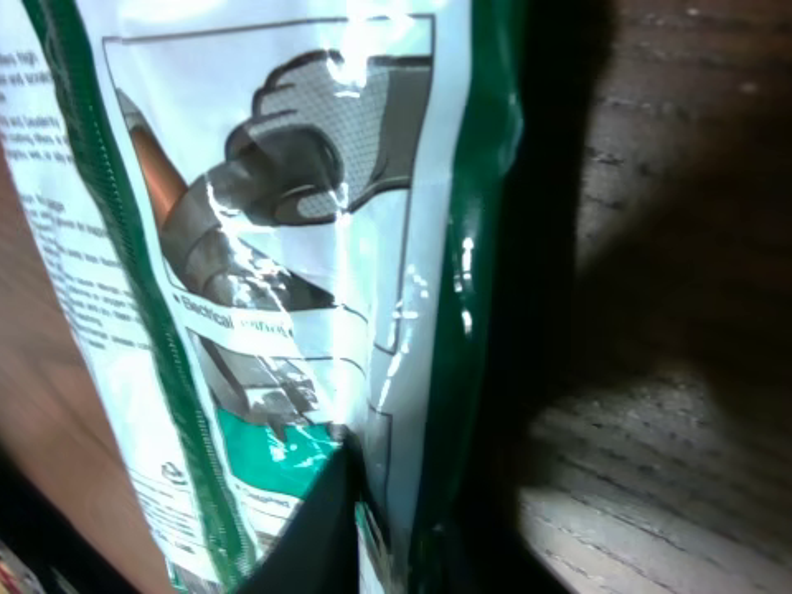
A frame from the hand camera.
Aiming the tool tip at the packet near [259, 154] without moving forward requires 2 cm to the left and 6 cm up.
